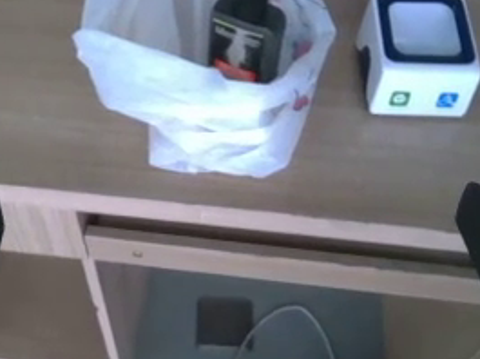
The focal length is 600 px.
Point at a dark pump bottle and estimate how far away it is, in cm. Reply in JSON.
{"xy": [247, 26], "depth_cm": 51.9}
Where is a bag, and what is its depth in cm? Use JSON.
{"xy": [227, 124], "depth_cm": 47.2}
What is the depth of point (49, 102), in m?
0.60
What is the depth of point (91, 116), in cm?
59.1
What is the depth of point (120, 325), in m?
0.97
